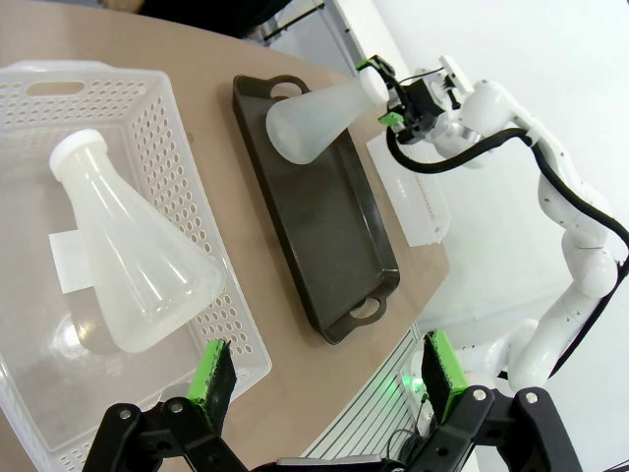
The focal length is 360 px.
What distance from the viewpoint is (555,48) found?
1.15m

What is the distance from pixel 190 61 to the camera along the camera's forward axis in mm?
412

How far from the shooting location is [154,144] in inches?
11.97

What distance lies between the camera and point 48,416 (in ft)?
0.64

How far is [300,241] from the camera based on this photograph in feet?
1.61

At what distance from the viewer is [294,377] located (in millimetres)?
418

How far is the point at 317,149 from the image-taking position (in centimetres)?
51.0

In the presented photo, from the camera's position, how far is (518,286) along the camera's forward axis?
1.53m

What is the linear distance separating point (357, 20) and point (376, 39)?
0.476 ft

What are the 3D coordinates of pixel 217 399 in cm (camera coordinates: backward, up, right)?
(-11.0, -5.4, -3.3)

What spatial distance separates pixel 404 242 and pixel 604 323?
1323 millimetres

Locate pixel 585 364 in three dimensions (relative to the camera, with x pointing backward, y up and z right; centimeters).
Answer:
(-133.9, -61.8, 136.1)

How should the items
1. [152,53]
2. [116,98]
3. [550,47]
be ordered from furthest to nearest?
[550,47], [152,53], [116,98]

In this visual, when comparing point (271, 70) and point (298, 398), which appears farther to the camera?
point (271, 70)

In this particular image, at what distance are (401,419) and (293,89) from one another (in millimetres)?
856

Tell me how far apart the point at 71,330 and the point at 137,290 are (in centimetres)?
8.1

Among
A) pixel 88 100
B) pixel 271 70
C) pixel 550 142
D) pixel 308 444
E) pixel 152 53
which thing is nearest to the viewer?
pixel 88 100

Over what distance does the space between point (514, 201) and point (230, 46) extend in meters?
1.43

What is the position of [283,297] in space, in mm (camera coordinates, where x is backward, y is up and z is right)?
(-442, -71, -38)

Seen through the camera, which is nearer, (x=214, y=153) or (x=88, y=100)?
(x=88, y=100)

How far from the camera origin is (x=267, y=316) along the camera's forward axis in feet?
1.35

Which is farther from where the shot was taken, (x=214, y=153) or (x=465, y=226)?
(x=465, y=226)

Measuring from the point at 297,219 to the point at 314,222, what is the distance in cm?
4.2
